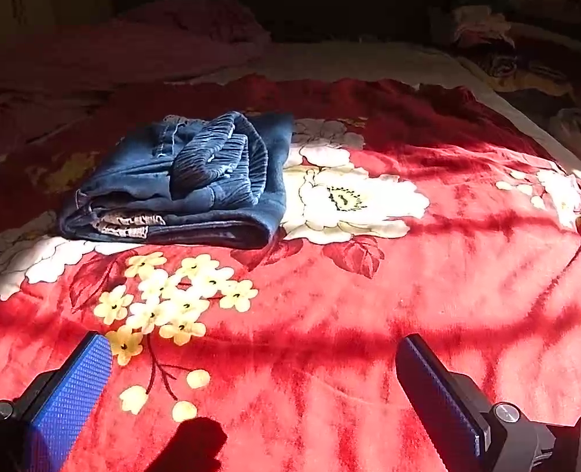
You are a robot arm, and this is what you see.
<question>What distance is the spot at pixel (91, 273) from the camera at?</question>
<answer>Roughly 22.6 cm.</answer>
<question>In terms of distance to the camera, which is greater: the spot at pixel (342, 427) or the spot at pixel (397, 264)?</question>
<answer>The spot at pixel (397, 264), by depth.</answer>
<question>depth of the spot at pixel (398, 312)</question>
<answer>Approximately 20.3 cm.</answer>
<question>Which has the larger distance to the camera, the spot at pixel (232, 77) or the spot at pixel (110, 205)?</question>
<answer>The spot at pixel (232, 77) is further away.</answer>
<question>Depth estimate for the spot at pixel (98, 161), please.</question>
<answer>I'd estimate 38.9 cm.</answer>
